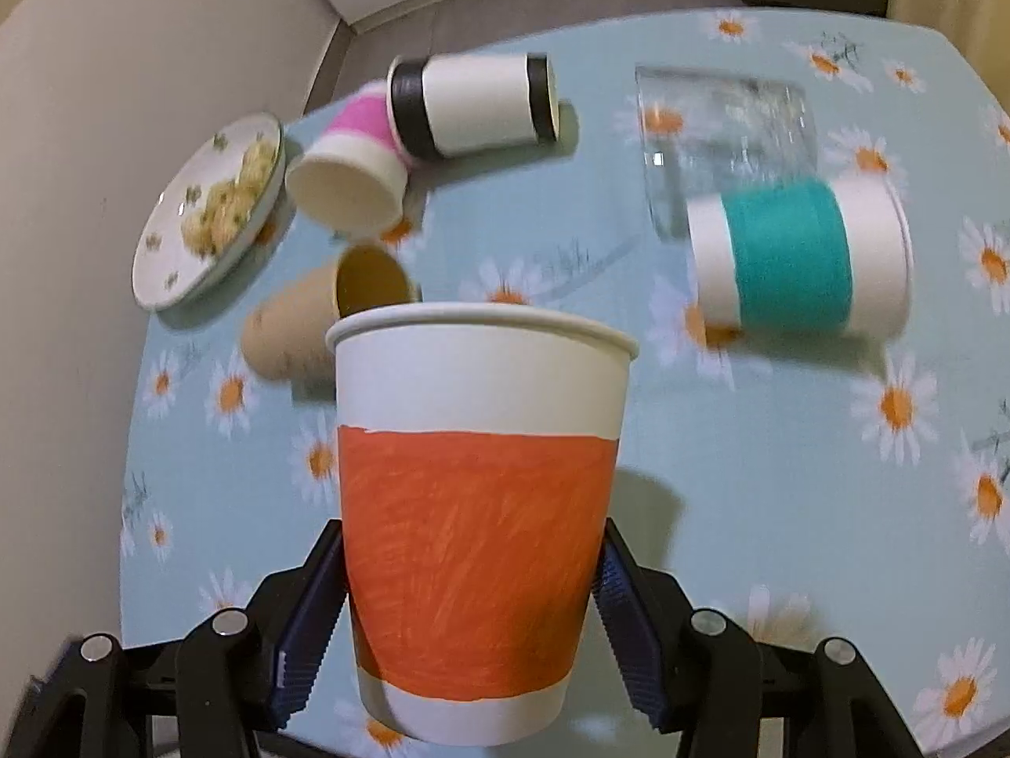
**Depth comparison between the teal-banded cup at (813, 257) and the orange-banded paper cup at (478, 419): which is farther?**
The teal-banded cup.

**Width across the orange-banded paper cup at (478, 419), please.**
55 millimetres.

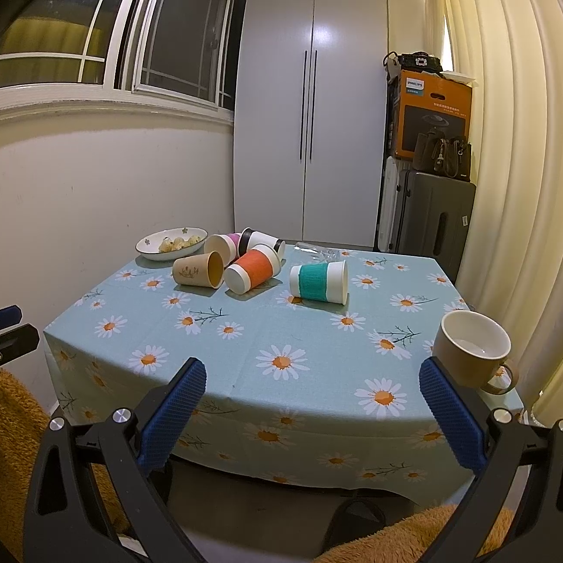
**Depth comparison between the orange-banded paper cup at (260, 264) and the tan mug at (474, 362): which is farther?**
The orange-banded paper cup.

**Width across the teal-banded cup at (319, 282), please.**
60 millimetres.

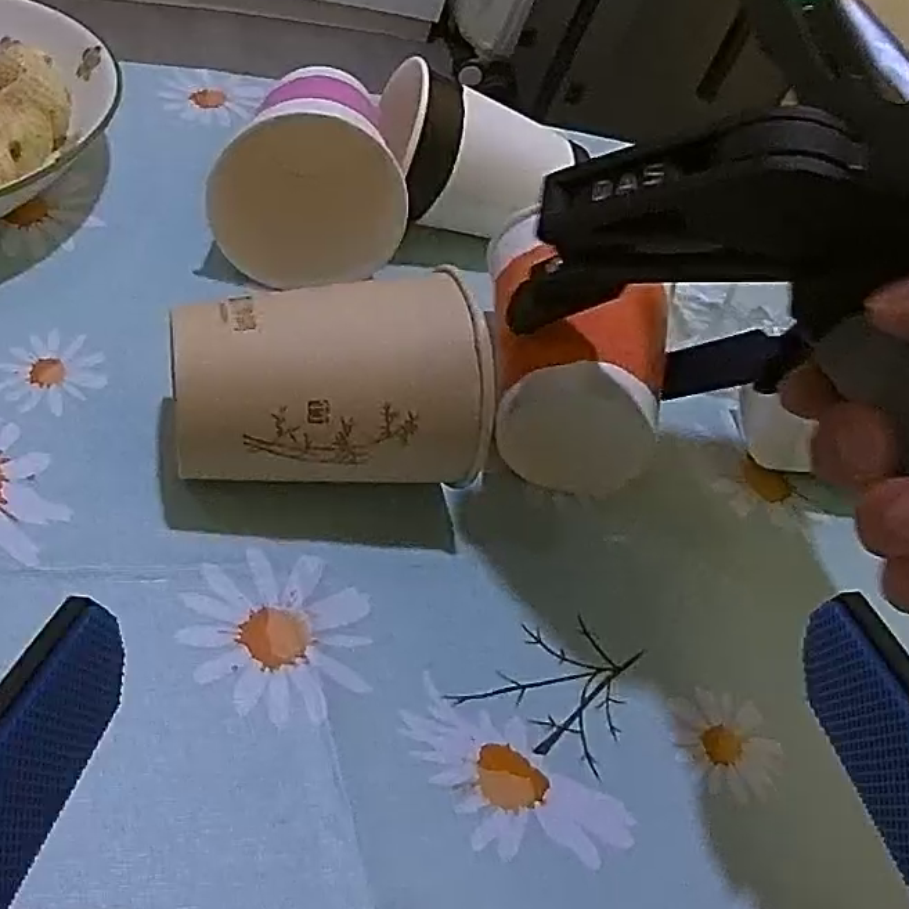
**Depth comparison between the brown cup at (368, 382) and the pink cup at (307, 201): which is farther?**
The pink cup.

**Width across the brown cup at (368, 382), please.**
55 millimetres.

